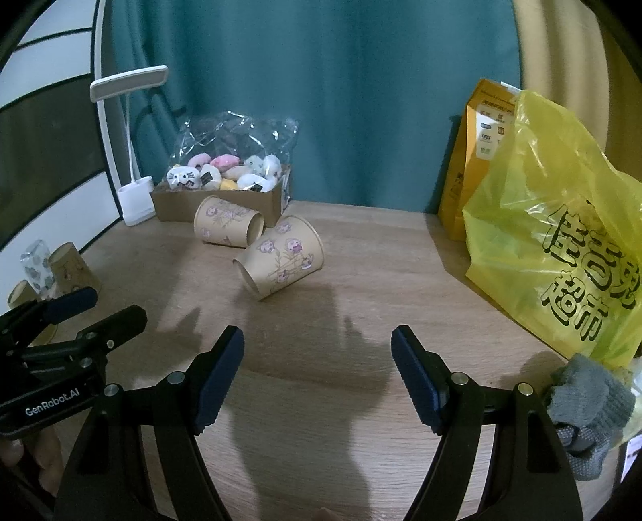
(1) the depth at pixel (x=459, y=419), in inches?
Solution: About 2.1 inches from the camera.
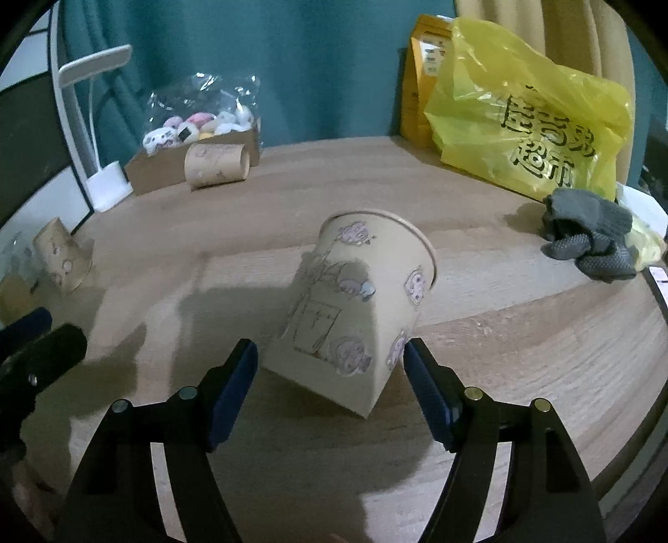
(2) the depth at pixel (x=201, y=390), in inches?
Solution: About 2.9 inches from the camera.
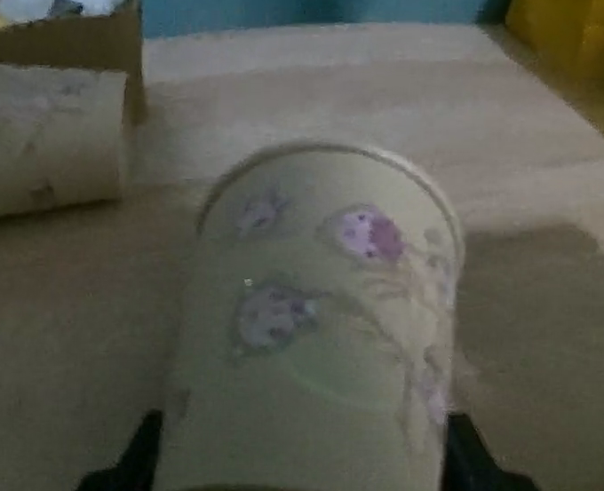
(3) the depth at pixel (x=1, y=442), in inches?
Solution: About 5.5 inches from the camera.
